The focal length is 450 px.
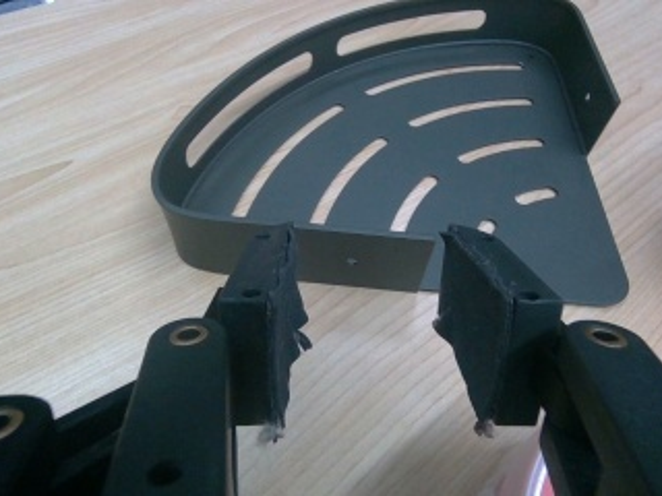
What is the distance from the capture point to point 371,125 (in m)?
0.278

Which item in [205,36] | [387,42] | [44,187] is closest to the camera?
[44,187]

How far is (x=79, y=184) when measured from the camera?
0.807ft

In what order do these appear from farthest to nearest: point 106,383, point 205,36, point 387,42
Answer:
1. point 205,36
2. point 387,42
3. point 106,383

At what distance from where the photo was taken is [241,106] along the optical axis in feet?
0.876

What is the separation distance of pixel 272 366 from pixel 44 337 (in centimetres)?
16.5

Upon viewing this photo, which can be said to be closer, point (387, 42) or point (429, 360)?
point (429, 360)

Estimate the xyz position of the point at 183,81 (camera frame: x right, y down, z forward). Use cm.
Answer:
(-10.0, -11.3, 30.3)

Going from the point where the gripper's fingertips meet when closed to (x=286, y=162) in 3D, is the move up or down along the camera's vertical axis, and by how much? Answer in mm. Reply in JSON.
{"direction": "up", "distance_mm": 56}

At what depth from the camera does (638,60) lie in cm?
33.0

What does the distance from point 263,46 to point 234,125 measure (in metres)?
0.103

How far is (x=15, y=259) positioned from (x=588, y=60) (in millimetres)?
334

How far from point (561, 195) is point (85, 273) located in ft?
0.819

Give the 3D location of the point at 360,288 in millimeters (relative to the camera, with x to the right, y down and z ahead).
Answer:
(14, 19, 212)

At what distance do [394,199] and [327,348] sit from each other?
92 mm

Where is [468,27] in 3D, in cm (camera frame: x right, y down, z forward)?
(10.2, -16.3, 33.2)

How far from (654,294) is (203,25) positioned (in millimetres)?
345

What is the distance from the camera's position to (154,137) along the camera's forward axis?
0.883 feet

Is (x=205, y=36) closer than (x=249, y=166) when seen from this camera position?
No

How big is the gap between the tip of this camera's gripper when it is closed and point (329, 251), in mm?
80

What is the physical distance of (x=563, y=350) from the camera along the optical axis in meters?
0.071

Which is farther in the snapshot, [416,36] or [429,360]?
[416,36]

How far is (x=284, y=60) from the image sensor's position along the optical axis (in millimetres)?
267

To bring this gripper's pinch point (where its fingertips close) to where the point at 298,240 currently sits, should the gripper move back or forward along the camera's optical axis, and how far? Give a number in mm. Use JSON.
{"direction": "forward", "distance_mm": 77}

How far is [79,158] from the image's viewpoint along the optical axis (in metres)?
0.258

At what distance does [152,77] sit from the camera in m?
0.305

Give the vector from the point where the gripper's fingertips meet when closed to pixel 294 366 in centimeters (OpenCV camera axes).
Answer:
(-2.4, 4.2, 7.5)
